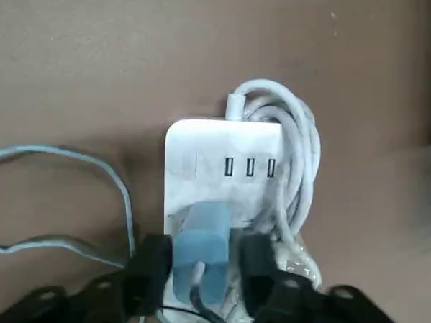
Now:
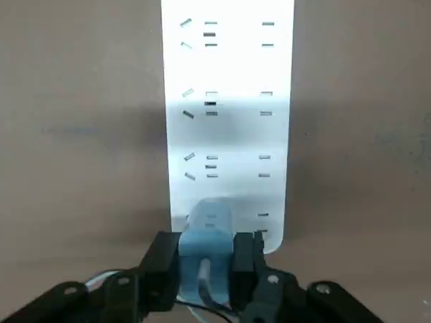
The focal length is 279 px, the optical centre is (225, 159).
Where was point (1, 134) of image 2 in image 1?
out of view
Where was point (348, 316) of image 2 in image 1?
on the gripper
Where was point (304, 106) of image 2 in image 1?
out of view
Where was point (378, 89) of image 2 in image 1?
out of view
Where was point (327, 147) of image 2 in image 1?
out of view
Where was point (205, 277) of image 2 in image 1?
moved
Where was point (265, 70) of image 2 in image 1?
out of view
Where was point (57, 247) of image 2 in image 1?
out of view
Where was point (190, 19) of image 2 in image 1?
out of view
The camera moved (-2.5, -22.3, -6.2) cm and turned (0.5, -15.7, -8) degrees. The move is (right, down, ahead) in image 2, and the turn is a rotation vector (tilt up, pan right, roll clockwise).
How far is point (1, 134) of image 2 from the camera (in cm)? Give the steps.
In image 1: out of view, so can't triangulate
Estimated depth ≈ 19.4 cm
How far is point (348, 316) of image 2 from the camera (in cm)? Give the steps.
In image 1: it moves with the camera, so can't triangulate
Estimated depth ≈ 8.3 cm
